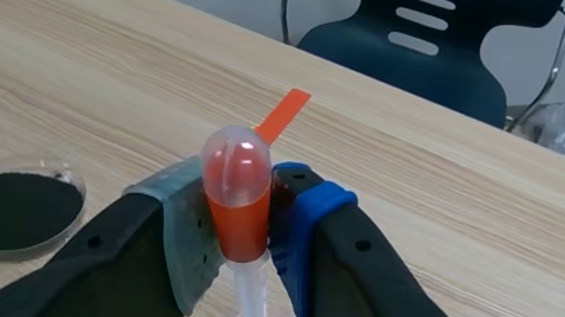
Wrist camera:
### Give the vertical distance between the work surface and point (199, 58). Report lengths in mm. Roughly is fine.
Approx. 0 millimetres.

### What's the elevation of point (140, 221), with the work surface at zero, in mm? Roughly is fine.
Approx. 245 millimetres.

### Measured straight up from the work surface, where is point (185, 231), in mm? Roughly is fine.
Approx. 235 millimetres.

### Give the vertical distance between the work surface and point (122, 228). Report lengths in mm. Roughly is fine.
Approx. 246 millimetres.

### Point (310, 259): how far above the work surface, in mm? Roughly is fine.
Approx. 239 millimetres.

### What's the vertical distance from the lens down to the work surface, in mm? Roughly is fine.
Approx. 320 millimetres.

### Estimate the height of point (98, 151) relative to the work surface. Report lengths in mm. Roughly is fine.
Approx. 0 millimetres.

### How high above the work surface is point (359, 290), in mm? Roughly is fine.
Approx. 255 millimetres.

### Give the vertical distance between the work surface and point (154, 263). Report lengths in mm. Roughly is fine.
Approx. 237 millimetres.

